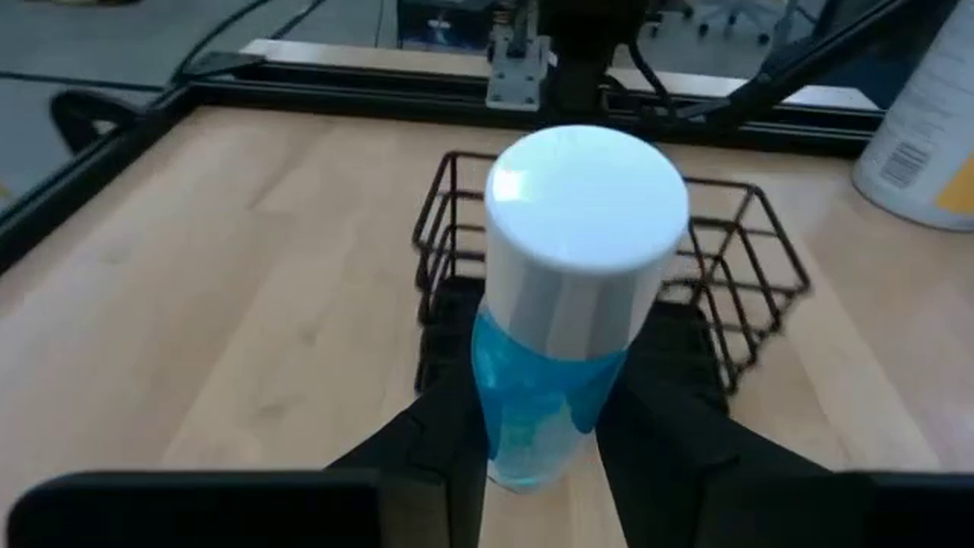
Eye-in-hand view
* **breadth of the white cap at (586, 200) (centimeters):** 2.1
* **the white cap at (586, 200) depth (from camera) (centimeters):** 5.6
